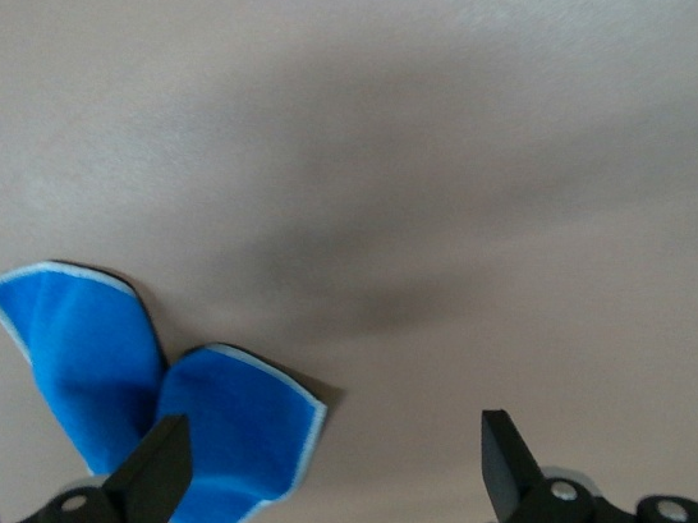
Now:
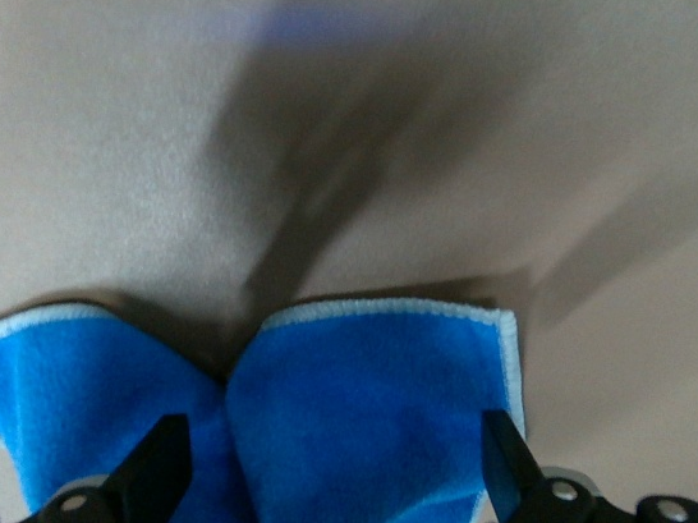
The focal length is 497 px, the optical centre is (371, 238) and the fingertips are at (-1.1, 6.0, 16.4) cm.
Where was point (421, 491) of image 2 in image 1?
[232, 470]
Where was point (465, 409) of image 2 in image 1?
[278, 446]
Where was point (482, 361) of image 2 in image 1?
[299, 424]
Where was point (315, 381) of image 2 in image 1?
[216, 388]
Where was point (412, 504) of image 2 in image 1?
[226, 473]
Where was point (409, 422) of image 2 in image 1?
[248, 433]
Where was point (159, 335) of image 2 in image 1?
[152, 323]
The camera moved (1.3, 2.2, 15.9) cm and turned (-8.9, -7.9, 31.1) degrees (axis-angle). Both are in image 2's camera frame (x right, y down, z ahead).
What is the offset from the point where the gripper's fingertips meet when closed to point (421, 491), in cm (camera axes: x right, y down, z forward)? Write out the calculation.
Same point in image 1: (232, 470)
Lens distortion: small
With the camera's turn undone = (232, 470) rotated by (8.9, 7.9, -31.1) degrees = (415, 400)
Disparity in y = 400 - 491 = -91 px
Pixels from centre = 400 - 238 = 162 px
Depth = (focal length * move down - pixels from centre * move ahead) / disparity = (497 * 2.2 - 162 * 15.9) / (-91) = (1093.4 - 2575.8) / (-91) = -1482.4 / (-91) = 16.3 cm
Right of the camera = (x - centre x) * depth / focal length = (421 - 371) * 16.3 / 497 = 1.6 cm
Down from the camera = (y - centre y) * depth / focal length = (491 - 238) * 16.3 / 497 = 8.3 cm
Offset = (right, down, depth) - fingertips = (1.6, 8.3, 16.3) - (-1.1, 6.0, 16.4) = (2.7, 2.3, -0.1) cm
If I closed now, would that point be between the fingertips? no
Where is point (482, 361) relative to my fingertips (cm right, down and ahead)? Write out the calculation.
Same point in image 1: (299, 424)
Lens distortion: small
With the camera's turn undone = (299, 424) rotated by (8.9, 7.9, -31.1) degrees = (448, 336)
Disparity in x = 448 - 482 = -34 px
Pixels from centre = 448 - 371 = 77 px
Depth = (focal length * move right - pixels from centre * move ahead) / disparity = (497 * 1.3 - 77 * 15.9) / (-34) = (646.1 - 1224.3) / (-34) = -578.2 / (-34) = 17.0 cm
Right of the camera = (x - centre x) * depth / focal length = (482 - 371) * 17.0 / 497 = 3.8 cm
Down from the camera = (y - centre y) * depth / focal length = (361 - 238) * 17.0 / 497 = 4.2 cm
Offset = (right, down, depth) - fingertips = (3.8, 4.2, 17.0) - (-1.1, 6.0, 16.4) = (4.9, -1.8, 0.6) cm
If I closed now, would that point be between the fingertips? maybe
